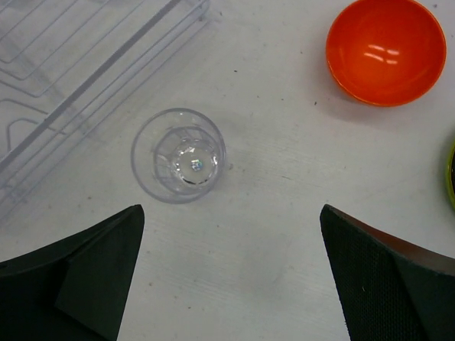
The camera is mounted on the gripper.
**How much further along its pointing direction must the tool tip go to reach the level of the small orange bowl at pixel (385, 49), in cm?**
21.6 cm.

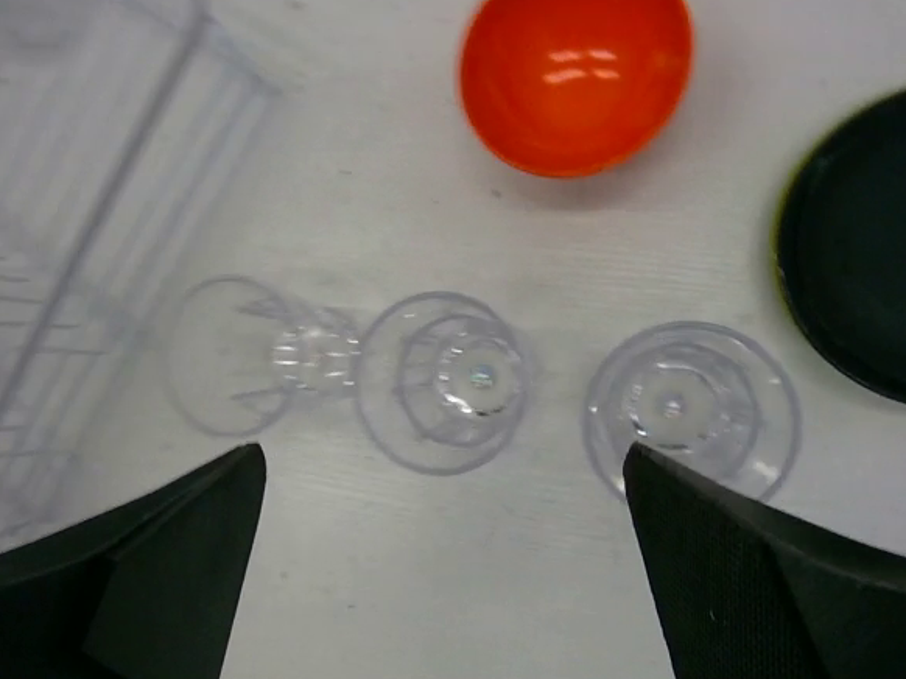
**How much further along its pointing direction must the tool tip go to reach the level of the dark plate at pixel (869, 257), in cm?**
13.8 cm.

